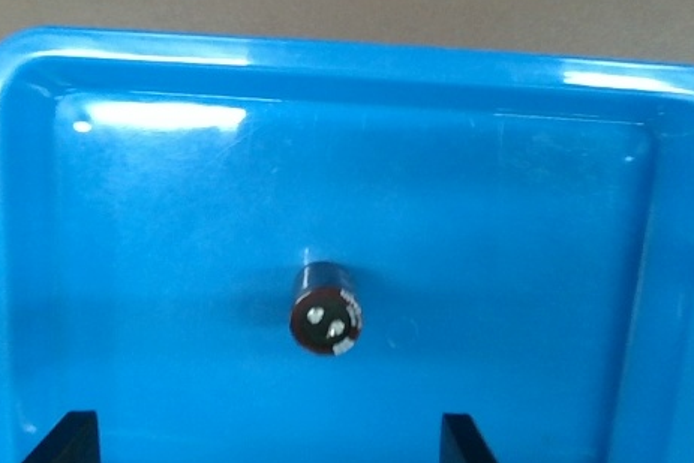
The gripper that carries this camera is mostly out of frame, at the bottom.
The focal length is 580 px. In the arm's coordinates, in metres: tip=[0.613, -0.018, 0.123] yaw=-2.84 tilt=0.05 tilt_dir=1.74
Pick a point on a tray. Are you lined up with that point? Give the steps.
Tray: pixel (347, 48)
Where the gripper would land: (287, 317)
Gap right in the image ≈ 0.029 m
Gap up in the image ≈ 0.122 m
Image right, in the arm's axes = (cos(yaw), sin(yaw)) = (cos(-2.84), sin(-2.84)) = (-0.955, -0.297)
Image up, in the arm's axes = (-sin(yaw), cos(yaw)) = (0.297, -0.955)
Move = gap right × image right + gap up × image up = 0.029 × (-0.955, -0.297) + 0.122 × (0.297, -0.955) = (0.009, -0.125) m
New position = tip + move = (0.613, -0.018) + (0.009, -0.125) = (0.622, -0.143) m
Distance to move = √(0.009² + (-0.125)²) = 0.125 m
Lined up (within 0.02 m)? 0.125 ≥ 0.02, so no
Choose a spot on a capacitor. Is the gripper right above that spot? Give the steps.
Capacitor: pixel (329, 307)
Where the gripper would land: (287, 317)
Gap right in the image ≈ 0.020 m
Gap up in the image ≈ 0.019 m
Image right, in the arm's axes = (cos(yaw), sin(yaw)) = (cos(-2.84), sin(-2.84)) = (-0.955, -0.297)
Image up, in the arm's axes = (-sin(yaw), cos(yaw)) = (0.297, -0.955)
Move = gap right × image right + gap up × image up = 0.020 × (-0.955, -0.297) + 0.019 × (0.297, -0.955) = (-0.013, -0.024) m
New position = tip + move = (0.613, -0.018) + (-0.013, -0.024) = (0.600, -0.042) m
Distance to move = √((-0.013)² + (-0.024)²) = 0.027 m
Lined up (within 0.02 m)? 0.027 ≥ 0.02, so no
